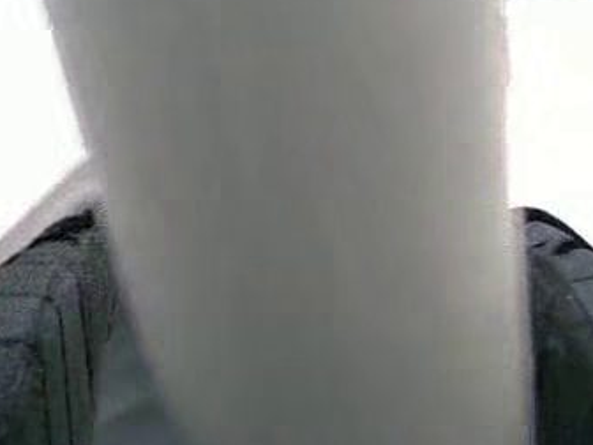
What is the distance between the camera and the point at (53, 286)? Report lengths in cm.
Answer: 7.6 cm
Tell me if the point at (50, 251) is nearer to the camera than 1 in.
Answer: no
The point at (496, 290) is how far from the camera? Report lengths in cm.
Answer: 6.1 cm
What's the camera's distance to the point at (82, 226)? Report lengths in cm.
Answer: 8.8 cm
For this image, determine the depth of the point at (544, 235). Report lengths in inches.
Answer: 3.3 in
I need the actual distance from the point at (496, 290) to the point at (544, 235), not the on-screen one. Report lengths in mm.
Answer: 26 mm
